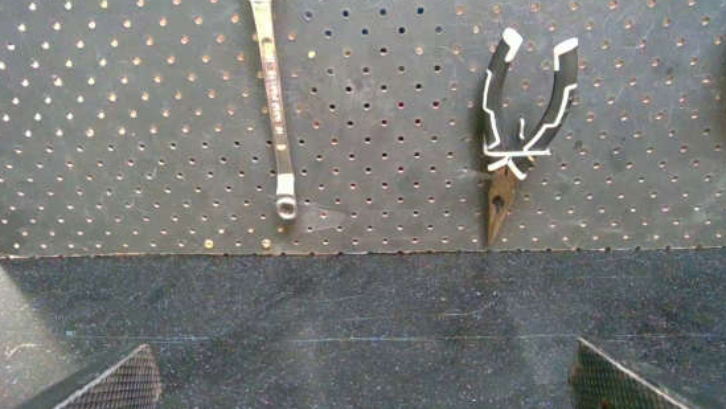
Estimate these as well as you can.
I'd like the distance from the camera to the slim wrench located at (274,97). Use millimetres.

309 mm

camera to point (263,76) distance pls
Use millimetres.

300 mm

How far is it from the slim wrench located at (274,97) over to point (620,176)? Use millimetres.

278 mm

i need the depth for point (136,12)
Use millimetres.

295 mm

please estimate depth for point (327,158)
Use millimetres.

341 mm

the depth at point (620,176)? Use millimetres.

346 mm

From the camera, how far is point (643,148)? Use millimetres.

336 mm

What is the distance between the camera and point (28,97)? Use millimetres.

322 mm

